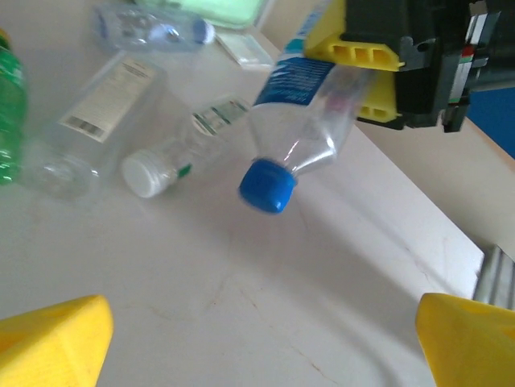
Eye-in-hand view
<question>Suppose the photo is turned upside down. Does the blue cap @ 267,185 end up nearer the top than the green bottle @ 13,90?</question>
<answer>Yes</answer>
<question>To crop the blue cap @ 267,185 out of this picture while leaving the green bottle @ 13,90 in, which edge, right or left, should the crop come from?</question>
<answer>Right</answer>
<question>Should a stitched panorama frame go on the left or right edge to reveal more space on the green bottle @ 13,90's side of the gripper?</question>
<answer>Left</answer>
